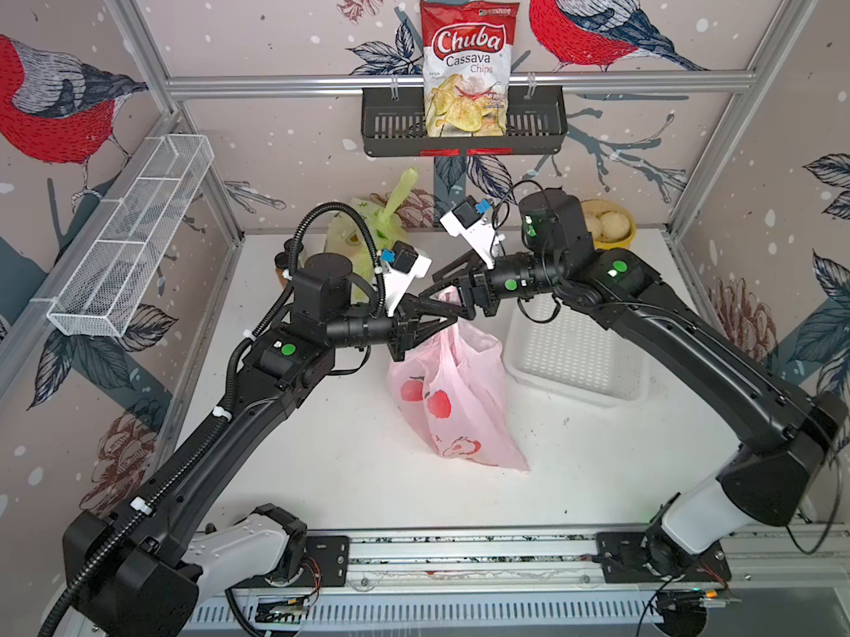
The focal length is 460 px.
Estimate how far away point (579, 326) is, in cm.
103.5
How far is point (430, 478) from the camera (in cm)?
83.5
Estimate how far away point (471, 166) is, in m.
1.159
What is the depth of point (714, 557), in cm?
74.2
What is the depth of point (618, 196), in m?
1.221
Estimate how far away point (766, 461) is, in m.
0.435
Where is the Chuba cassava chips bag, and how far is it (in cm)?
(465, 87), 86.6 cm
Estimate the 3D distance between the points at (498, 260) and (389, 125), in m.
0.490
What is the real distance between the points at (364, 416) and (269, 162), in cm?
64.4
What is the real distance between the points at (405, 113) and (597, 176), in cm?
53.7
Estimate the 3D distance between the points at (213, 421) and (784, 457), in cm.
53.4
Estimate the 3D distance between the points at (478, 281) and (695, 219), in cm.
89.8
